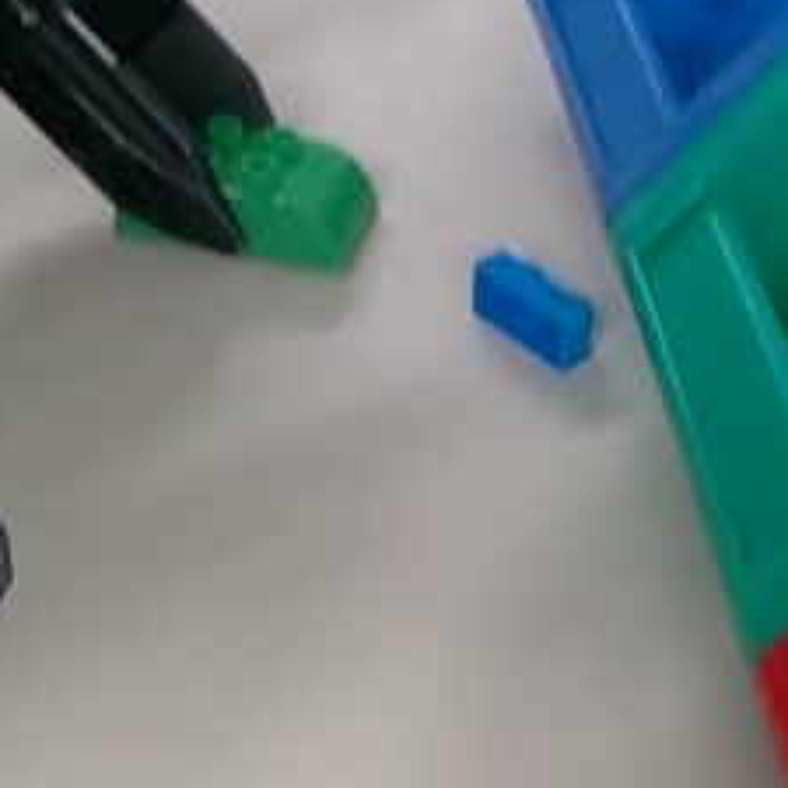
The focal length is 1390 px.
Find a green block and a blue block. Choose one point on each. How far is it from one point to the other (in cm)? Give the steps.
Green block: at (264, 194), depth ≈ 34.4 cm
Blue block: at (534, 306), depth ≈ 31.8 cm
Offset in the image plane ≈ 7.1 cm
Depth offset = 34.4 − 31.8 = 2.6 cm
Straight-line distance = √(offset in the image plane² + depth offset²) = √(7.1² + 2.6²) = 7.6 cm
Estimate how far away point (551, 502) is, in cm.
29.4
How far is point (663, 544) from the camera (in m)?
0.28
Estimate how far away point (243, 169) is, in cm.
34.7
